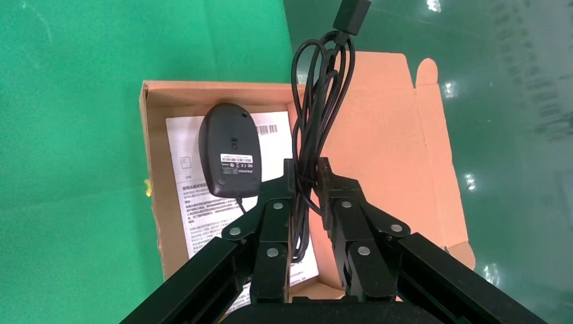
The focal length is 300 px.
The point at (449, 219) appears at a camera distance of 44.0 cm.
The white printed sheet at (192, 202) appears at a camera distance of 29.2 cm.
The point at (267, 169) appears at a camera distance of 33.8 cm.
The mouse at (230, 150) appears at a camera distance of 28.1 cm.
